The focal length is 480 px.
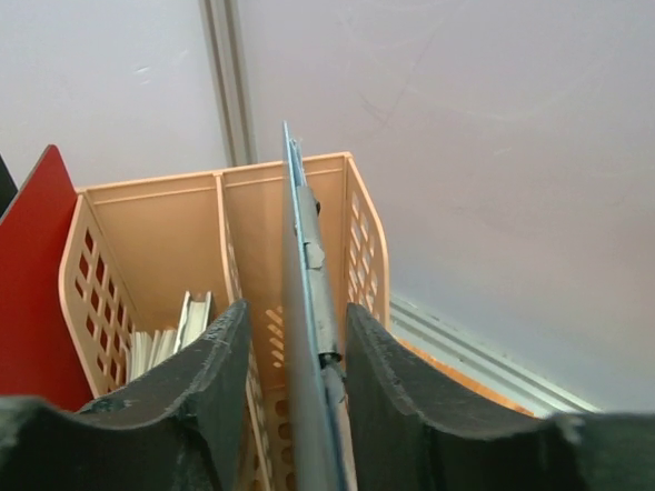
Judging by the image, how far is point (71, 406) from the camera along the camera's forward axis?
0.817 ft

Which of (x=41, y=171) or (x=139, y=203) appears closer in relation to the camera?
(x=41, y=171)

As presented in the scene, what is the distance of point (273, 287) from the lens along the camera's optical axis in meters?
0.356

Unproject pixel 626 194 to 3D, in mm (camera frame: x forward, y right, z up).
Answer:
(384, 232, 39)

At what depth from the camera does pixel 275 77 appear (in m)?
0.544

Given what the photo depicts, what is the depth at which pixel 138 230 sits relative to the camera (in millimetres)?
300

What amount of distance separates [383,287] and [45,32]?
1.197 ft

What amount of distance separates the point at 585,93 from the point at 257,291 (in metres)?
0.281

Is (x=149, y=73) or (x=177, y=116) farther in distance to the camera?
(x=177, y=116)

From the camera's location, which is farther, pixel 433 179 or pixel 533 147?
pixel 433 179

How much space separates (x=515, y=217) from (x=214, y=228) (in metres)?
0.289

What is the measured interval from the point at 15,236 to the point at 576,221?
0.413 m

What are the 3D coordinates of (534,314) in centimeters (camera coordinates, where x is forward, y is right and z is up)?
(50.9, 21.4, -7.3)

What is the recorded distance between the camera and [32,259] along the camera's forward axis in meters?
0.220

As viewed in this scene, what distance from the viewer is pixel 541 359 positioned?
0.540m

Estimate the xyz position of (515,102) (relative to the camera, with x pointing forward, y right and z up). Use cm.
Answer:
(39.7, 15.1, 11.5)

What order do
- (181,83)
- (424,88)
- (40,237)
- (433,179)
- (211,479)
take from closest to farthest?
(211,479) < (40,237) < (424,88) < (433,179) < (181,83)

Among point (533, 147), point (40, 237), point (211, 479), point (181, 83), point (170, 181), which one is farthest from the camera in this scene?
point (181, 83)

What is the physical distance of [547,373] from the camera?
0.546 m

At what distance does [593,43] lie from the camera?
1.121 ft

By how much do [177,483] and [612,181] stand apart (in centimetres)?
41.3

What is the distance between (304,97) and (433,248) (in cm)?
22.1

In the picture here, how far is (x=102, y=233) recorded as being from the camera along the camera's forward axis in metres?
0.295
